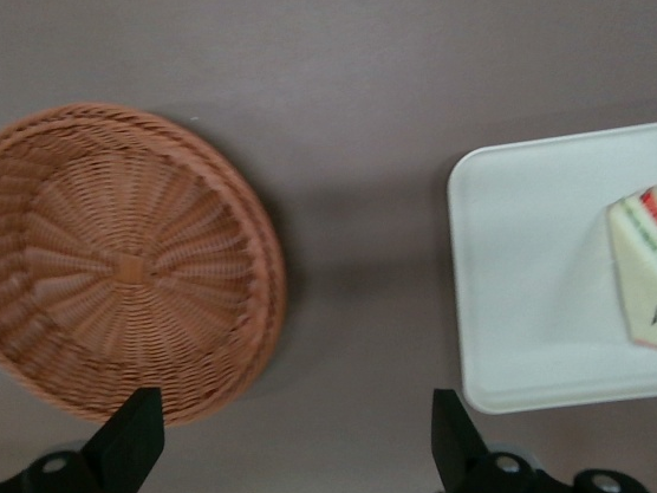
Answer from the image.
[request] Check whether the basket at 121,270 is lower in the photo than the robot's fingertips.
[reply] No.
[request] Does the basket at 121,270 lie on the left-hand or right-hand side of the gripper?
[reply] Left.
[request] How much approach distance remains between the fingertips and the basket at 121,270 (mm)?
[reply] Roughly 274 millimeters.
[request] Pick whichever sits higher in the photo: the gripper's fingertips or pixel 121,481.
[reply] The gripper's fingertips.
